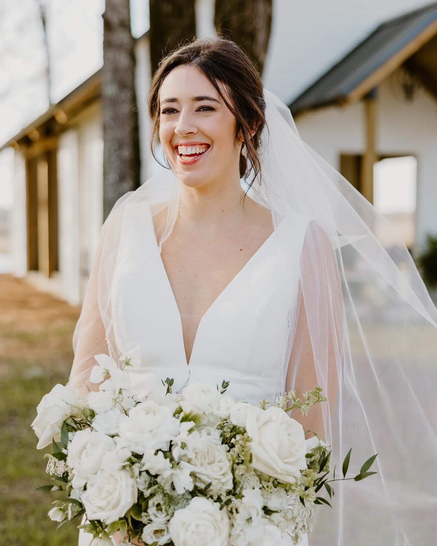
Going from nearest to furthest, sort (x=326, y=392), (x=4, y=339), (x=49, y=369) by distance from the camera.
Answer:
(x=326, y=392), (x=49, y=369), (x=4, y=339)

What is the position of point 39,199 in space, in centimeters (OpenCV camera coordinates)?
(-521, -213, 2104)

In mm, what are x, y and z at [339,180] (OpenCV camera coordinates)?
(499, -380, 2970)

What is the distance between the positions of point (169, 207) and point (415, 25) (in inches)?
396

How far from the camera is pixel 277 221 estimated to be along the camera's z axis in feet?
8.55

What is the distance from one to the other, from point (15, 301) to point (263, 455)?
1478 cm

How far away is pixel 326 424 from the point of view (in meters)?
2.44

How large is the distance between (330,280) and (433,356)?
52cm

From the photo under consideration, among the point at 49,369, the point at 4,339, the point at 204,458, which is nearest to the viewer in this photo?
the point at 204,458

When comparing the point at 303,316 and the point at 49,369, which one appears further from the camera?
the point at 49,369

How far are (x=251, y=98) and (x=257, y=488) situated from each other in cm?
137

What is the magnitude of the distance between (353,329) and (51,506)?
3169mm

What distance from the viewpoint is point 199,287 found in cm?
255

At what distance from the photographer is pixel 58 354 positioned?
980 centimetres

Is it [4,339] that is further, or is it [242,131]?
[4,339]

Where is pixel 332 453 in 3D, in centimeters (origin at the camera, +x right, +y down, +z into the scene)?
(41, 65, 261)

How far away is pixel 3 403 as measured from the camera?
7369mm

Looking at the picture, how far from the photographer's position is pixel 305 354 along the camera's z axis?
2445 millimetres

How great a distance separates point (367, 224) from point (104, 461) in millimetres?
1508

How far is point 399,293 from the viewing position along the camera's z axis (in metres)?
2.71

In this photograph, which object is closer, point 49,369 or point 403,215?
point 49,369

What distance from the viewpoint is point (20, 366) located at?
9096 mm

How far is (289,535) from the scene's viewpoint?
6.45ft
